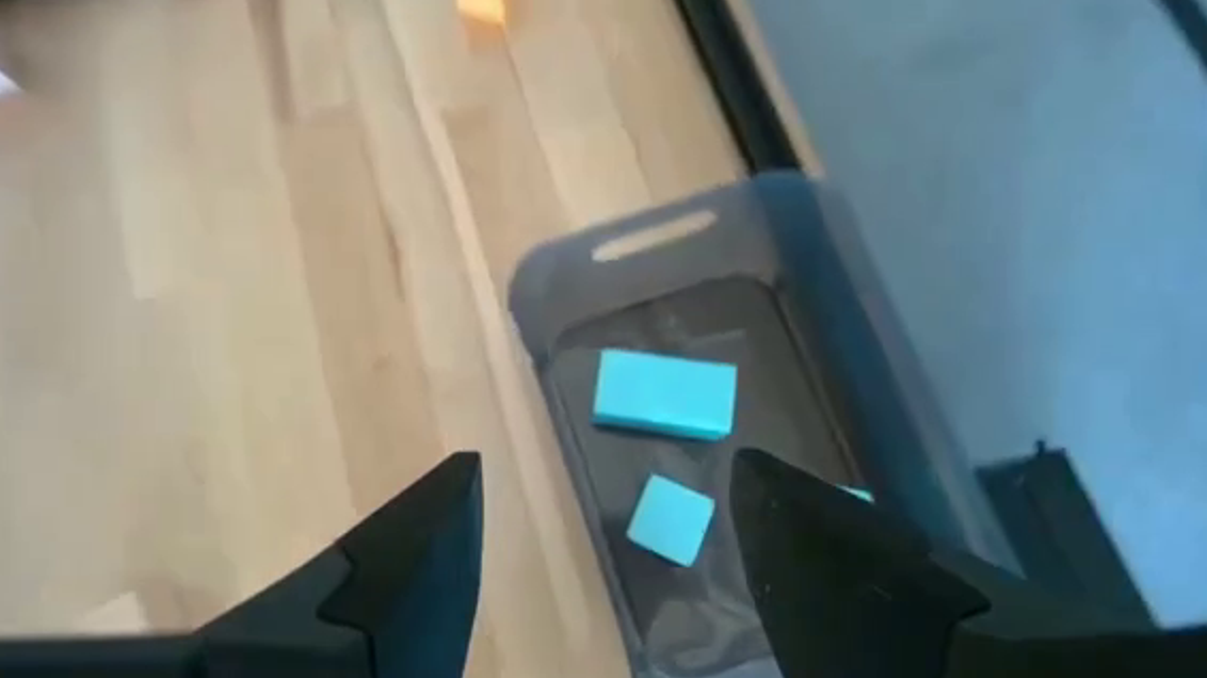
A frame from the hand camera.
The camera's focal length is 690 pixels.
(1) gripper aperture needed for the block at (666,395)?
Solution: 3.4 centimetres
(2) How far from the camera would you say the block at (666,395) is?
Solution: 30.4 centimetres
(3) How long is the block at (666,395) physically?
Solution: 6.0 centimetres
